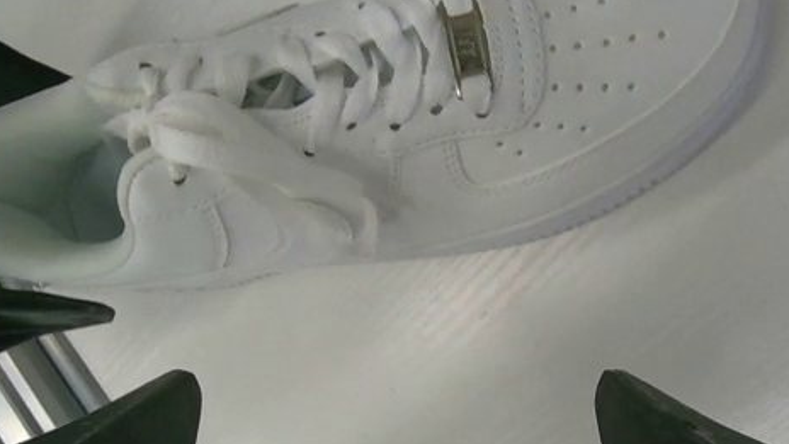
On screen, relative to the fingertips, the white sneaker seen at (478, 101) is higher.
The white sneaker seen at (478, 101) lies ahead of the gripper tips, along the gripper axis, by 9.4cm.
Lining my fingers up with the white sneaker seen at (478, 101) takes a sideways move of 2.4cm to the right.
